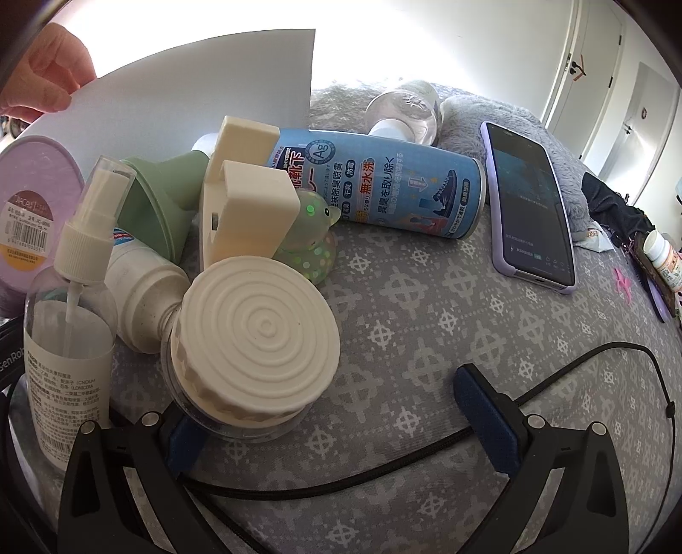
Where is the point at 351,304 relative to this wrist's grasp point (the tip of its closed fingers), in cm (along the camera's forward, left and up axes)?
(0.2, -0.4, 2.9)

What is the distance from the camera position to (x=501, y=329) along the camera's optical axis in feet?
0.424

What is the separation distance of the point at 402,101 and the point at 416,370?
8.32 inches

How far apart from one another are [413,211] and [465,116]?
0.656ft

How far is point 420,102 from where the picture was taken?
0.179m

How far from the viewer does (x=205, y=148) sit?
0.428ft

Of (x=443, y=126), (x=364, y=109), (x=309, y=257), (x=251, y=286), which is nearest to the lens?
(x=251, y=286)

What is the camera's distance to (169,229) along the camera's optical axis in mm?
103

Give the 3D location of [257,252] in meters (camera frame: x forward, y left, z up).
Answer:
(0.083, 0.027, 0.012)

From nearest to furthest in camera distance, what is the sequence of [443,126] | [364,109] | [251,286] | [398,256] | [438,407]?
[251,286] < [438,407] < [398,256] < [443,126] < [364,109]

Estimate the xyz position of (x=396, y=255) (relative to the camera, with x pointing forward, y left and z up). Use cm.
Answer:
(15.1, -3.2, 2.0)

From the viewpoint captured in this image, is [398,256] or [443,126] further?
[443,126]

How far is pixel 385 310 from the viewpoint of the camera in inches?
5.14

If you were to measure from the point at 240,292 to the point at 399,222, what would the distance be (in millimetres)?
107

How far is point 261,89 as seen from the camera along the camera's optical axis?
5.36 inches

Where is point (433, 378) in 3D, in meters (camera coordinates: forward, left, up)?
(0.112, -0.042, -0.041)

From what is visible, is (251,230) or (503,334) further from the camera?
(503,334)

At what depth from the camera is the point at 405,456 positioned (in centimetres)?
9.1

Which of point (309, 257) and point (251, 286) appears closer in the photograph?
point (251, 286)

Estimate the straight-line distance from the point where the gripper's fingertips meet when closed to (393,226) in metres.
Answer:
0.083

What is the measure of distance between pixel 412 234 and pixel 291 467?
0.146 meters

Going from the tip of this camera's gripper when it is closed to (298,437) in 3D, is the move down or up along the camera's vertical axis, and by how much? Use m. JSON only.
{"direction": "down", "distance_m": 0.024}

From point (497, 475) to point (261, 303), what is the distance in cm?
12.5

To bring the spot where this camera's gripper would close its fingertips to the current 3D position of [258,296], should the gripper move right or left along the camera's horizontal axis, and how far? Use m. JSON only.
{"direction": "left", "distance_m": 0.023}

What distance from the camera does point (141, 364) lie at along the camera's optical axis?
4.00 inches

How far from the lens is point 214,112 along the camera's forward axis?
5.41 inches

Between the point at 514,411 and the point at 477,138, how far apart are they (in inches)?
9.07
